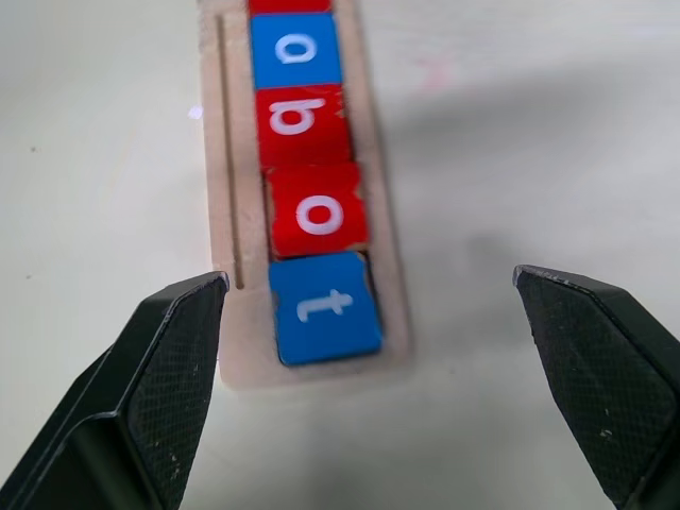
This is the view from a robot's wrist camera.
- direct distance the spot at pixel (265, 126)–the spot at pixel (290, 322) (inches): 2.9
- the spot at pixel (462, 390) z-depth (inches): 5.7
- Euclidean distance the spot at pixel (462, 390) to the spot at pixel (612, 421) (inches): 3.1
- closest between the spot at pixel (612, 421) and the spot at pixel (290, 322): spot at pixel (612, 421)
